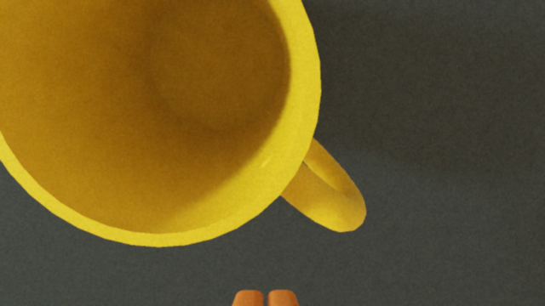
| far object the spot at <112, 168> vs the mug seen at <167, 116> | the mug seen at <167, 116> |
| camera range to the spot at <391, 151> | 19 centimetres |
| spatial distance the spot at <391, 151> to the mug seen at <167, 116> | 11 centimetres |
